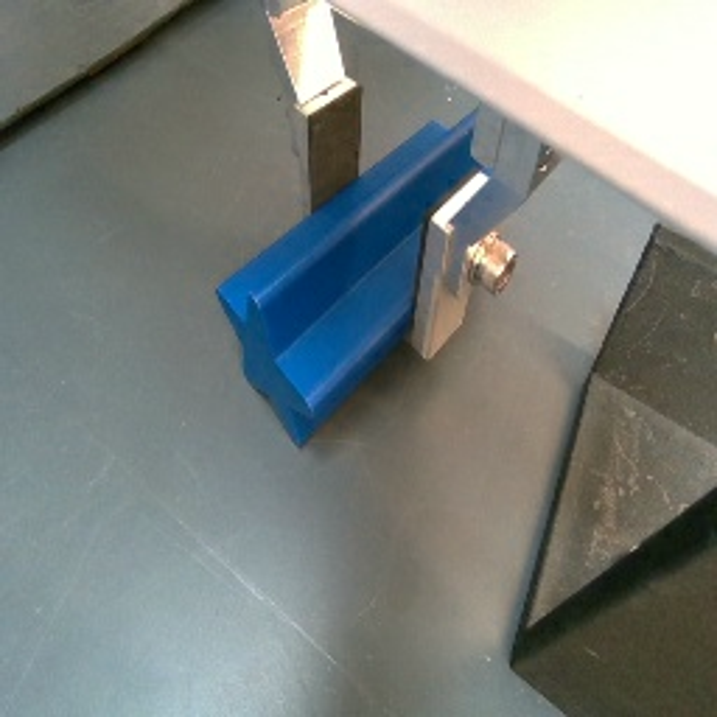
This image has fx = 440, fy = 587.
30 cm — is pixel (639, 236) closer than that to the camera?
yes
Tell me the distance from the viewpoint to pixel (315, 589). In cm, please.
11.8 cm.
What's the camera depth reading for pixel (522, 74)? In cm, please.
Roughly 6.3 cm.
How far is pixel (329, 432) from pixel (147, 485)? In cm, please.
Roughly 5.5 cm.
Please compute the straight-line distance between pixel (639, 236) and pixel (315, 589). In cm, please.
My estimate is 17.4 cm.
